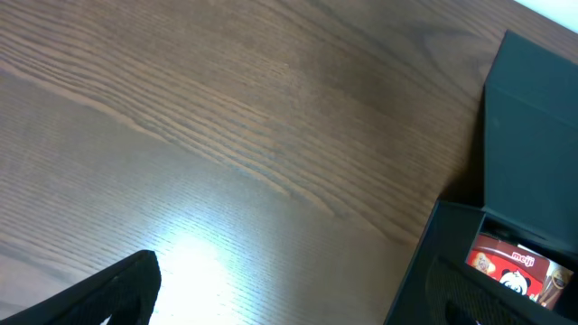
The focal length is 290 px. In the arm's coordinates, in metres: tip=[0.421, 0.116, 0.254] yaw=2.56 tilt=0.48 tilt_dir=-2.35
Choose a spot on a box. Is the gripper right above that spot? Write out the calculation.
Box: pixel (525, 199)
Where the gripper would land: (268, 194)
Offset right in the image ~ 0.273 m
Offset up in the image ~ 0.003 m
Image right, in the arm's axes = (cos(yaw), sin(yaw)) = (cos(2.56), sin(2.56)) = (-0.836, 0.549)
Image up, in the arm's axes = (-sin(yaw), cos(yaw)) = (-0.549, -0.836)
Move = offset right * image right + offset up * image up = 0.273 * (-0.836, 0.549) + 0.003 * (-0.549, -0.836) = (-0.230, 0.147) m
Goal = tip + move = (0.421, 0.116) + (-0.230, 0.147) = (0.191, 0.263) m
Distance to move = sqrt((-0.230)**2 + 0.147**2) = 0.273 m
Lined up (within 0.02 m)? 0.273 >= 0.02, so no
